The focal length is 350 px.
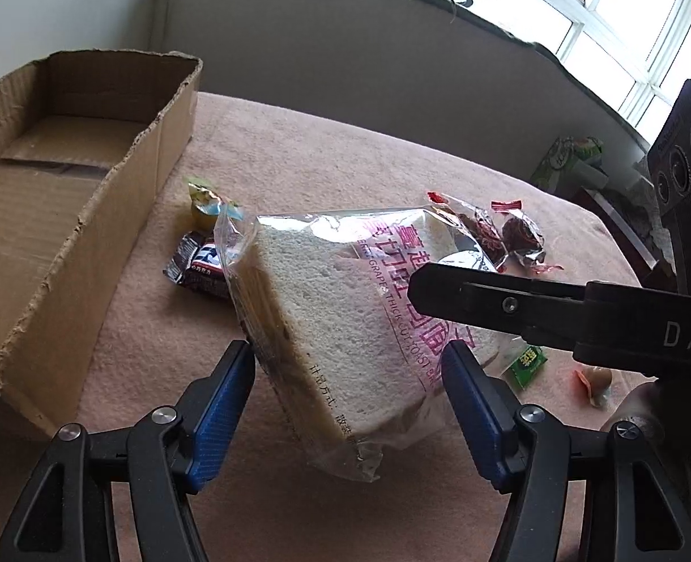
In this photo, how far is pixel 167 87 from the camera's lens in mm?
211

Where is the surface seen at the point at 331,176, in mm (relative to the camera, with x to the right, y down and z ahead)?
(-12, -82, 266)

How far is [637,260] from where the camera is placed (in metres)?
0.647

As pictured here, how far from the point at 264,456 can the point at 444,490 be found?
0.083 meters

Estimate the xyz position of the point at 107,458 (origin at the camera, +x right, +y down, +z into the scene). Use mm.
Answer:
(-55, 42, 59)

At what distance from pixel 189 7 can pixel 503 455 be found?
0.808 m

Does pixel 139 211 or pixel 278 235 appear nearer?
pixel 278 235

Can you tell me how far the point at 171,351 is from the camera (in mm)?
137

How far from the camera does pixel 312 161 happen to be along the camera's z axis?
0.890ft

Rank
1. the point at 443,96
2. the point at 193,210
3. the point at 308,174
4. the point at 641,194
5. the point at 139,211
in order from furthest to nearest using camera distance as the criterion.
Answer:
the point at 641,194 → the point at 443,96 → the point at 308,174 → the point at 193,210 → the point at 139,211

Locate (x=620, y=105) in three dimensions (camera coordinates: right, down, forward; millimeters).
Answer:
(1709, -1039, 1442)

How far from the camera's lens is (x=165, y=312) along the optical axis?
14.7 centimetres

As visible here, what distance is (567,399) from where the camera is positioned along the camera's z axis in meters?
0.194

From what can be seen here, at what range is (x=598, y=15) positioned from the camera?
1.009 metres

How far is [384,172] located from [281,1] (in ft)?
1.728

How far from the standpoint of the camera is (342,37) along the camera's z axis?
59.1 centimetres

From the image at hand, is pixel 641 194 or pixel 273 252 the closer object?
pixel 273 252

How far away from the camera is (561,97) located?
71.6cm

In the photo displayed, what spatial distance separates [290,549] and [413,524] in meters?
0.053

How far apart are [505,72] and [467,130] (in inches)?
7.39

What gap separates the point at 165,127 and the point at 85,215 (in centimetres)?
8.9

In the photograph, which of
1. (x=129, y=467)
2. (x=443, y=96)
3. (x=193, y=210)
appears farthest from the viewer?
(x=443, y=96)

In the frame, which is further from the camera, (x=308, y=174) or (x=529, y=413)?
(x=308, y=174)
